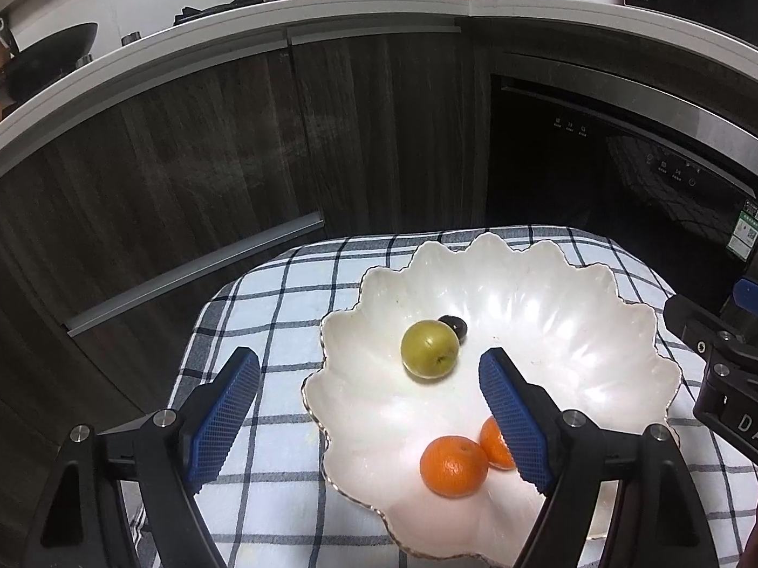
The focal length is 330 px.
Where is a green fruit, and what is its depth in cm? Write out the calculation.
Pixel: (431, 345)
Endpoints: (423, 378), (435, 320)
Size in the image = sqrt((435 - 423)^2 + (378 - 320)^2) = 59 px
Actual size: about 4.7 cm
Depth = focal length * actual size / size in the image = 330 * 4.7 / 59 = 26.3 cm
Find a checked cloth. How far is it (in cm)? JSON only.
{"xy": [287, 535], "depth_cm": 17.4}
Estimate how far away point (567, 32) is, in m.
0.381
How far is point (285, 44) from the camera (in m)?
0.423
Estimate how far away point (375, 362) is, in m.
0.270
